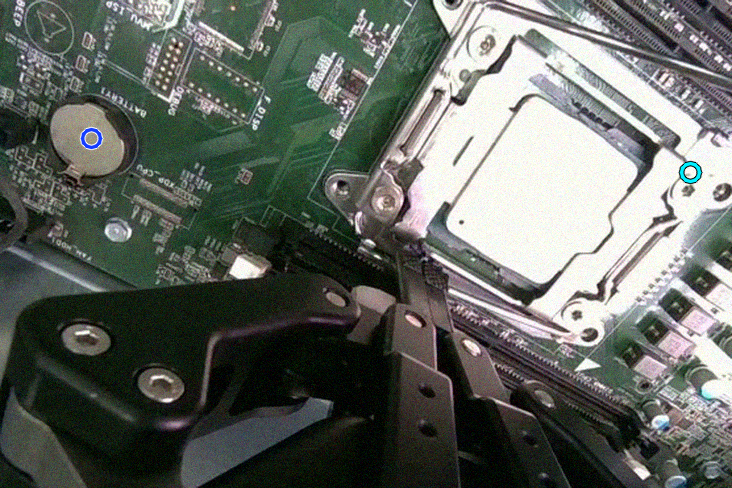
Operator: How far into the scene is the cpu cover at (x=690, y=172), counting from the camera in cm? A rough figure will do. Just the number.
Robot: 14
